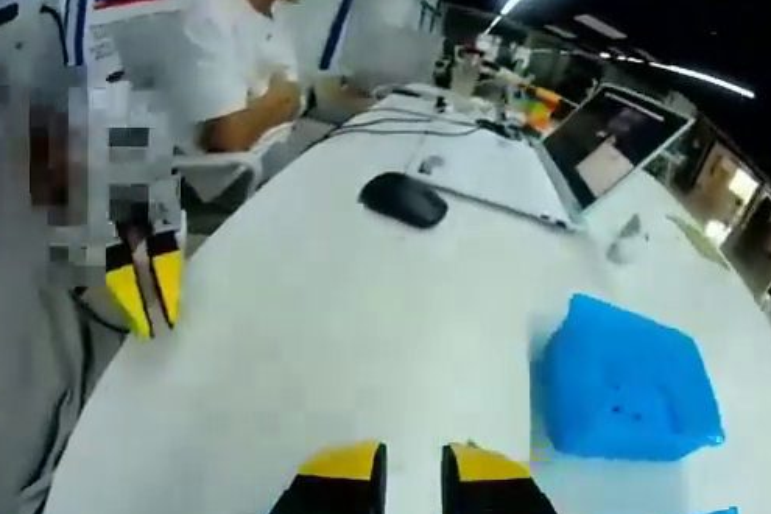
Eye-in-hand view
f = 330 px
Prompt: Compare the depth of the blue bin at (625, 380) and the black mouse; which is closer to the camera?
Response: The blue bin.

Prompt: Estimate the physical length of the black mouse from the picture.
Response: 0.093 m.

